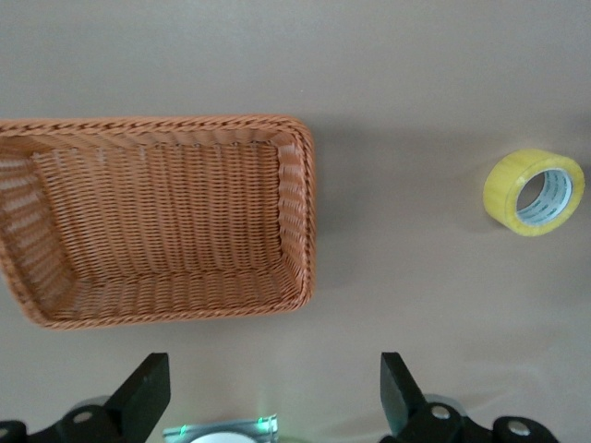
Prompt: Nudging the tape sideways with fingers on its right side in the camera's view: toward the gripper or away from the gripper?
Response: Toward the gripper

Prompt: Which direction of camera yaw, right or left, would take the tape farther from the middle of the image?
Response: Left

